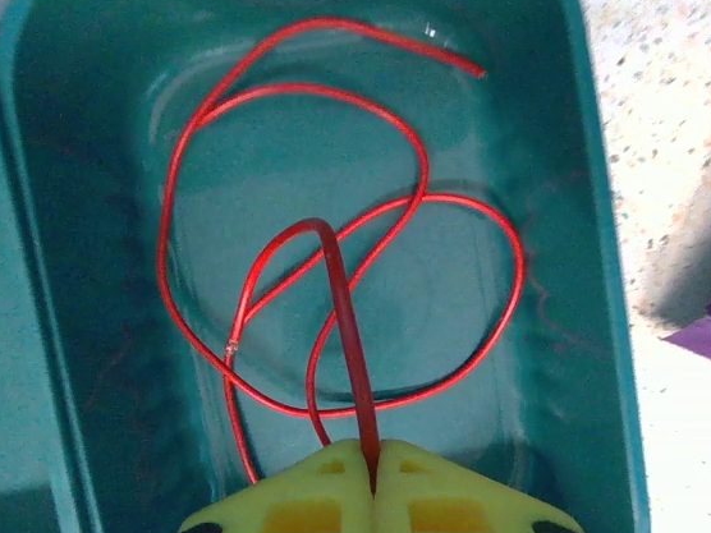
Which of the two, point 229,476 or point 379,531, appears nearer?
point 379,531

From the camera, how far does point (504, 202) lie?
0.20 metres

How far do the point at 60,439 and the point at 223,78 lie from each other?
0.14 meters

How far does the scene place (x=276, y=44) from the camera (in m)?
0.20

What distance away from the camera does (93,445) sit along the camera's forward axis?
14.4 cm

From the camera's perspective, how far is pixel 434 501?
0.228ft

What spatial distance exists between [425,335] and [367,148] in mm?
79

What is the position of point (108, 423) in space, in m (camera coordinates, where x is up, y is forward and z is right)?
(-0.048, 0.153, -0.076)

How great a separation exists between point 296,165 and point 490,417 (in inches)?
5.15

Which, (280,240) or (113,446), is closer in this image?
(113,446)

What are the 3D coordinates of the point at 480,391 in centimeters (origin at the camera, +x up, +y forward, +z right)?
(-5.2, 20.6, 5.2)

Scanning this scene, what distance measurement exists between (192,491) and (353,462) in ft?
0.47

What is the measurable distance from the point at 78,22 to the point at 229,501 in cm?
15.0

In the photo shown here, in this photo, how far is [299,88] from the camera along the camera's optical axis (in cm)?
19.9

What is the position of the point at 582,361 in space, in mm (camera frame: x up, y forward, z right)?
(-31, 163, 75)

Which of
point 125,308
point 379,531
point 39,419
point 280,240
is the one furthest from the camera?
point 280,240

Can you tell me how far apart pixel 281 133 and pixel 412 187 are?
0.06 m

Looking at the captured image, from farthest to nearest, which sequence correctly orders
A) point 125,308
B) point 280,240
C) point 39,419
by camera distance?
point 280,240 → point 125,308 → point 39,419

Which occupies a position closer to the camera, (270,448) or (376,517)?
(376,517)

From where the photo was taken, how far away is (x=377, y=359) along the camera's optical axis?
20.5cm

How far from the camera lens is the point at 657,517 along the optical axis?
0.21 meters

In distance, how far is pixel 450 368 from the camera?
0.20 meters

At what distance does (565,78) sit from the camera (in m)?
0.15
